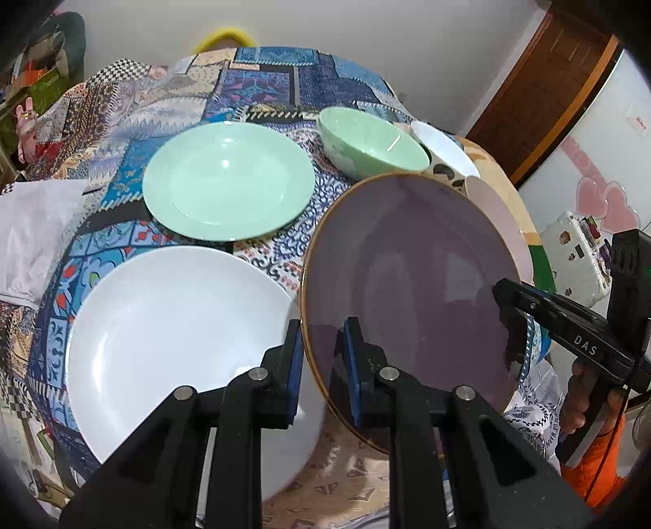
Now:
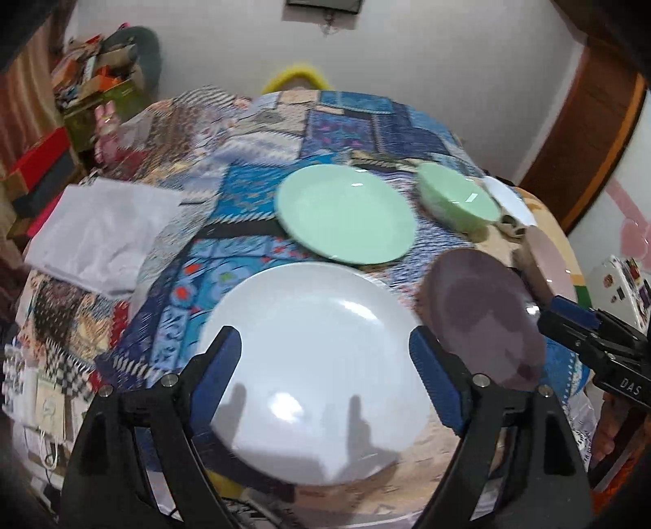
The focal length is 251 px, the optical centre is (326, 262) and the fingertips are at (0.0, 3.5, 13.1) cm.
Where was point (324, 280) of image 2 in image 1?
[182, 270]
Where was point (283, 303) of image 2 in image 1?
[137, 305]
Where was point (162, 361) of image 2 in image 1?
[53, 379]
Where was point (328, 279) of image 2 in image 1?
[187, 267]
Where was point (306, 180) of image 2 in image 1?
[183, 146]
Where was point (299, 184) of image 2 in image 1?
[174, 152]
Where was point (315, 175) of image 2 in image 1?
[196, 138]
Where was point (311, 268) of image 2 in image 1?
[166, 256]
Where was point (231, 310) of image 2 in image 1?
[88, 319]
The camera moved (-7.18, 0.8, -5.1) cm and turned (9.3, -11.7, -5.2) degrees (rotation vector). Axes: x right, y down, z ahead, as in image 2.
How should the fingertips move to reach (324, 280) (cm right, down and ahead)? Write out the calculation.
In image 1: (182, 270)
Lens distortion: too large to triangulate
Depth by eye ≈ 23.2 cm
Right of the camera = (x - centre x) * depth / focal length = (324 - 326) * 23.2 / 251 = -0.2 cm
Down from the camera = (y - centre y) * depth / focal length = (280 - 262) * 23.2 / 251 = 1.7 cm
From the fingertips = (right, down, depth) - fingertips = (-0.2, 1.7, 23.2) - (0.0, 3.5, 13.1) = (-0.2, -1.8, 10.1) cm
Between the fingers? no
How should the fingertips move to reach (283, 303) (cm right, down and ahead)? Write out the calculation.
In image 1: (137, 305)
Lens distortion: too large to triangulate
Depth by eye ≈ 21.3 cm
Right of the camera = (x - centre x) * depth / focal length = (283 - 326) * 21.3 / 251 = -3.6 cm
Down from the camera = (y - centre y) * depth / focal length = (303 - 262) * 21.3 / 251 = 3.5 cm
From the fingertips = (right, down, depth) - fingertips = (-3.6, 3.5, 21.3) - (0.0, 3.5, 13.1) = (-3.6, 0.0, 8.2) cm
Between the fingers? no
